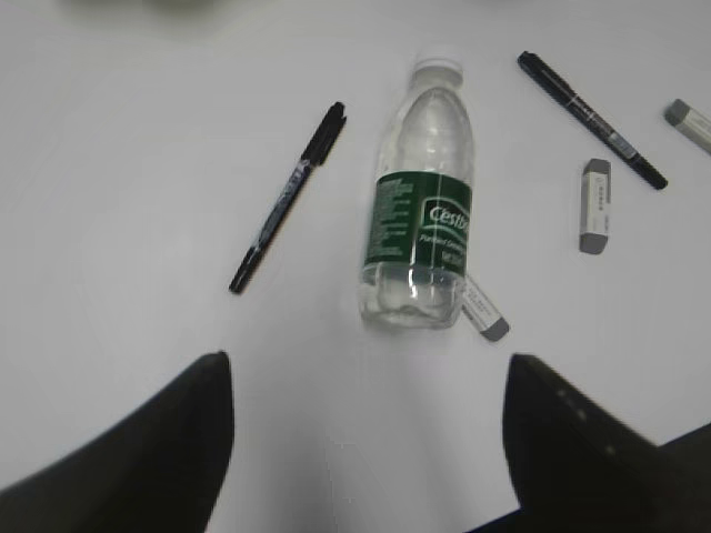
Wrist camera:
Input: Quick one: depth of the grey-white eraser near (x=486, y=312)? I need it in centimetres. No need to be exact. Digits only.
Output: 34
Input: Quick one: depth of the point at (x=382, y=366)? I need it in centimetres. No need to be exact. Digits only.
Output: 33
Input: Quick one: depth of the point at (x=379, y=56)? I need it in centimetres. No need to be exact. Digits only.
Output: 39
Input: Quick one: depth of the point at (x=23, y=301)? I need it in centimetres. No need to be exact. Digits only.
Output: 31
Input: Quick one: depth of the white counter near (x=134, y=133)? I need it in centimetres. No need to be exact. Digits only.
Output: 34
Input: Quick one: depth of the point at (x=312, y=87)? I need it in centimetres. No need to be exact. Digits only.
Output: 37
